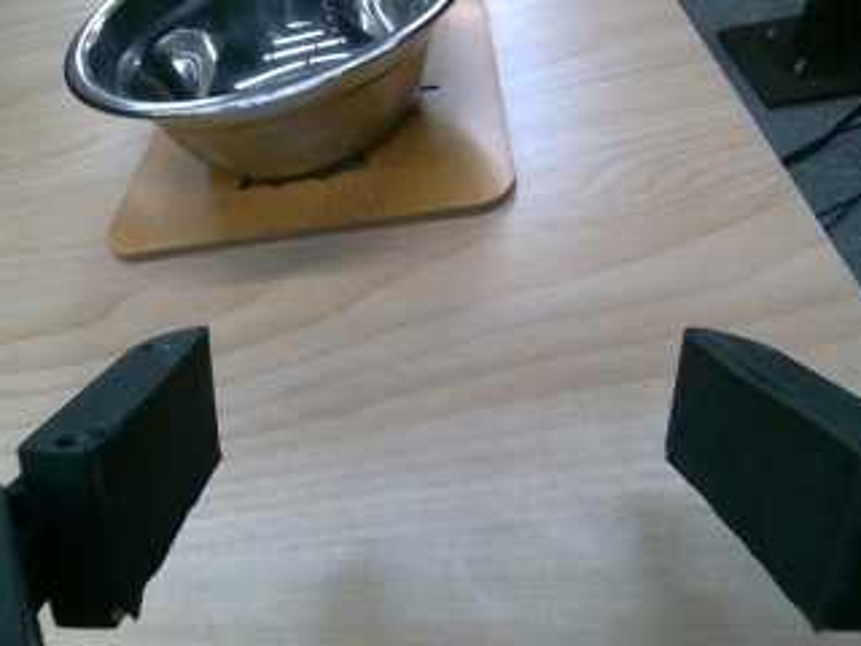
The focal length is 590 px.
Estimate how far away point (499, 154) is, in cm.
18.6
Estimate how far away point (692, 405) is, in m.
0.088
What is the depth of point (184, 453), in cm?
8.1
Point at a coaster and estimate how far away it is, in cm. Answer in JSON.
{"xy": [437, 170], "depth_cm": 18.8}
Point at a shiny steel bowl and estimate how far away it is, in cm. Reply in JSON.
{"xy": [235, 55], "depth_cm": 23.4}
